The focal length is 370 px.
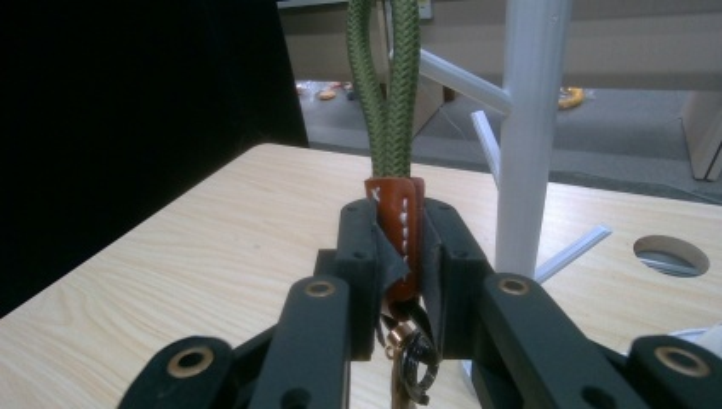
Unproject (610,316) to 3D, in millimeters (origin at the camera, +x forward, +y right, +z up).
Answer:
(269, 183, -82)

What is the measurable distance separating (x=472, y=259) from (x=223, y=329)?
0.292 m

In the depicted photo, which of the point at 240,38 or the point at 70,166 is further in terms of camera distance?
the point at 240,38

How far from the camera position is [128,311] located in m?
0.349

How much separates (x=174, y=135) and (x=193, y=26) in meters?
0.302

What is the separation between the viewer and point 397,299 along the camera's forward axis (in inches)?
3.61

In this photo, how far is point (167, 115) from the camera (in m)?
0.993

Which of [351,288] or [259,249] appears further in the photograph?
[259,249]

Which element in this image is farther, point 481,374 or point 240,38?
point 240,38

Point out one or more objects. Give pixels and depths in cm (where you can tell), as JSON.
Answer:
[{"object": "metal ring", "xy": [416, 358]}, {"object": "post", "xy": [528, 128], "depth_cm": 14.4}]

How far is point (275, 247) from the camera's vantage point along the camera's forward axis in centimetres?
39.1

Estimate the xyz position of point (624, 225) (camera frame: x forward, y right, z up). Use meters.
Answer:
(0.340, 0.244, -0.020)

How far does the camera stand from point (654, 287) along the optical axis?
0.283 meters

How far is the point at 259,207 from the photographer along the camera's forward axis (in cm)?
45.7

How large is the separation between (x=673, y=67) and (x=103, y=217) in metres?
1.754

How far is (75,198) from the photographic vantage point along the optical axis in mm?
848

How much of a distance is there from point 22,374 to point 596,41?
5.247ft

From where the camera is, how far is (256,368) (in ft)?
0.220
